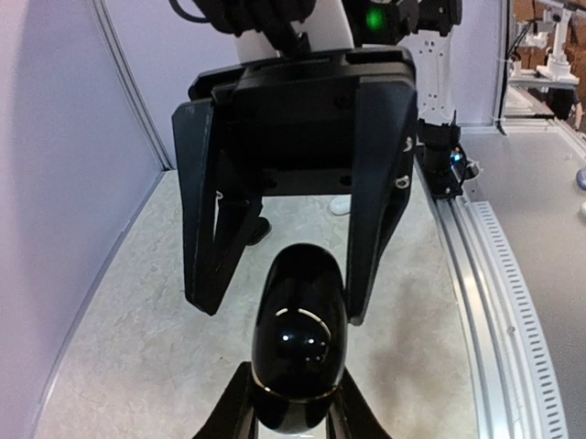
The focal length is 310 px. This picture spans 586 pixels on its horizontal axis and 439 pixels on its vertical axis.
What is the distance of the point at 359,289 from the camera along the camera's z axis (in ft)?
0.281

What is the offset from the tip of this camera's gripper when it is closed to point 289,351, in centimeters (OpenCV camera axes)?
(0.0, -2.0, -2.2)

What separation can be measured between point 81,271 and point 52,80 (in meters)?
0.441

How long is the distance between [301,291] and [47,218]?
0.664 m

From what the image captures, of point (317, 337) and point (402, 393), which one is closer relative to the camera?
point (317, 337)

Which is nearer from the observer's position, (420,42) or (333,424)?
(333,424)

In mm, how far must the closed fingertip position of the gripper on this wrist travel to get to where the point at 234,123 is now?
100

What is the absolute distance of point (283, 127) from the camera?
0.418ft

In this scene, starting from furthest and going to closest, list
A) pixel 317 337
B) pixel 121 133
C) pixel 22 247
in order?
pixel 121 133
pixel 22 247
pixel 317 337

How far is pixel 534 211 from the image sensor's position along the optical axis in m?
0.492

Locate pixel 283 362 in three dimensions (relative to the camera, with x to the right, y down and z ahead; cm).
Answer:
(-0.2, 3.6, 7.0)

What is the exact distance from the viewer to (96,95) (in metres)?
0.659

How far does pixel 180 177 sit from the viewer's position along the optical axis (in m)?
0.110

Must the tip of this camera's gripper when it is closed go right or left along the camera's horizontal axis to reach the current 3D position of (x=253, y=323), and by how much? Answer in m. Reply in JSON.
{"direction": "left", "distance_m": 0.058}

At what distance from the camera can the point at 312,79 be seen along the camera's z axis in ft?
0.346

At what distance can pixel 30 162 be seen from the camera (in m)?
0.471

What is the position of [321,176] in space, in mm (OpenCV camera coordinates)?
(15, -18, 147)

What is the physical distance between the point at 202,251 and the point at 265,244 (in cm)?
48.7

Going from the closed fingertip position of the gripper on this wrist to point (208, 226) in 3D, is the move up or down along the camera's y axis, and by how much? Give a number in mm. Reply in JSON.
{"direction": "up", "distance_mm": 49}

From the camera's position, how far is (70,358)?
0.461 m

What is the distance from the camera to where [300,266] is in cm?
9.0

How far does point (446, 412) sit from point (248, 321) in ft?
1.050

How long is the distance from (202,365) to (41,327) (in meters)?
0.365

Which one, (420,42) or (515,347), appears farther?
(420,42)

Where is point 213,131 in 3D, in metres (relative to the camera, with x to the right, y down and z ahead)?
(-0.029, -0.032, 0.113)

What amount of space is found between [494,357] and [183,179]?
1.444 feet

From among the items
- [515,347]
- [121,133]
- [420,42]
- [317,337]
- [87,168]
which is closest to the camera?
[317,337]
